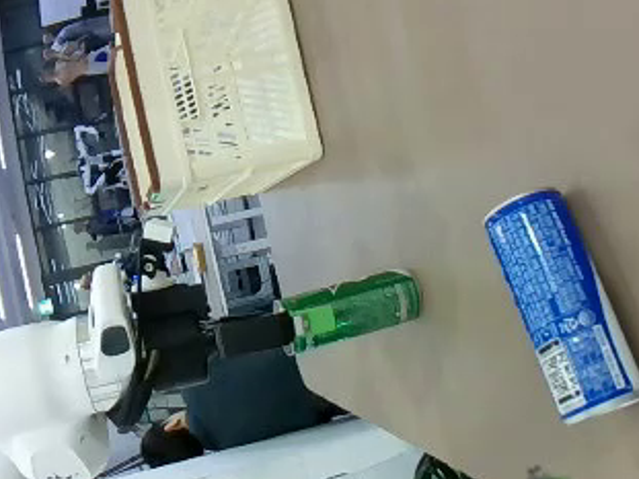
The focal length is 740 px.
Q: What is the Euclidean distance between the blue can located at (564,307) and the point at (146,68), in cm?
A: 58.2 centimeters
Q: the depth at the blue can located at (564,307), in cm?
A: It's roughly 39.8 centimeters from the lens.
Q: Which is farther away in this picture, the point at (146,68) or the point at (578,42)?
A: I think the point at (146,68).
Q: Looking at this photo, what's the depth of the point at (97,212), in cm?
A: The point at (97,212) sits about 535.6 centimeters away.
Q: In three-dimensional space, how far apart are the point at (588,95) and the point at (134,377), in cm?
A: It's about 41.0 centimeters.
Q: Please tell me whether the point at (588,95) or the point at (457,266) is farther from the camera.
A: The point at (457,266), by depth.
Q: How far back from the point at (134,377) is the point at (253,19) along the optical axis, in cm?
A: I'd say 26.7 centimeters.
